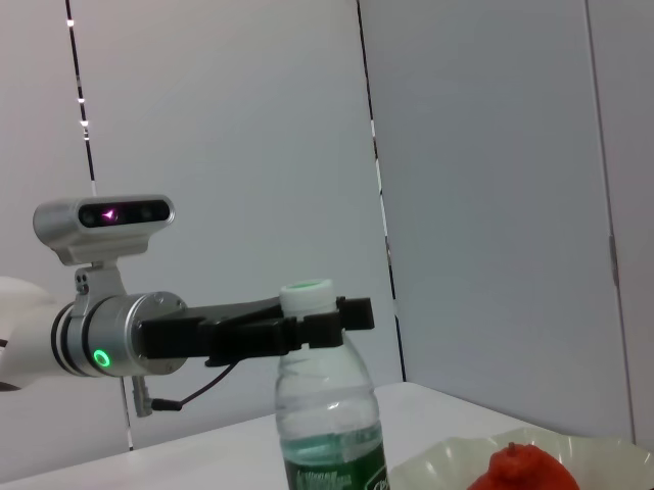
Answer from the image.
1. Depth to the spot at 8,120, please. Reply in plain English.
The depth of the spot at 8,120 is 773mm.
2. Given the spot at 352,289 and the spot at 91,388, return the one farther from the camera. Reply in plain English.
Of the pair the spot at 352,289 and the spot at 91,388, the one farther out is the spot at 352,289.
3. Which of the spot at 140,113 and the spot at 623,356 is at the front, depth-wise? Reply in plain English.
Out of the spot at 140,113 and the spot at 623,356, closest to the camera is the spot at 623,356.
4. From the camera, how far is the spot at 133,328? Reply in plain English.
The distance from the camera to the spot at 133,328 comes out to 377mm.
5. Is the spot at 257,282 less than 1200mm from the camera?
Yes.
